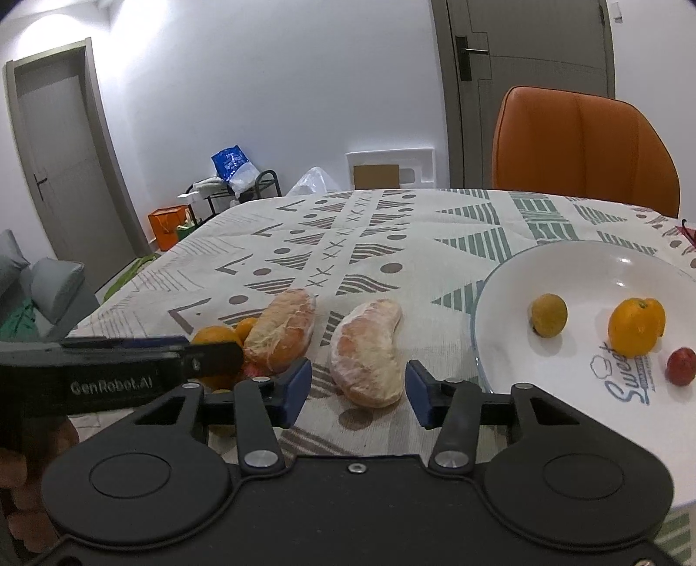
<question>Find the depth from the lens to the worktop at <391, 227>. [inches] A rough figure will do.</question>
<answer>13 in</answer>
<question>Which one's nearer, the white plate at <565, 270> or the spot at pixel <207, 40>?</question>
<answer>The white plate at <565, 270></answer>
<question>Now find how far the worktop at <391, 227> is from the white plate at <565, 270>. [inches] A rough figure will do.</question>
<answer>7 in</answer>
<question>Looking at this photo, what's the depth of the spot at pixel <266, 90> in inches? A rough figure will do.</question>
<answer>60 in</answer>
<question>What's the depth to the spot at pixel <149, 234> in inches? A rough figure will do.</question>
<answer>92 in</answer>
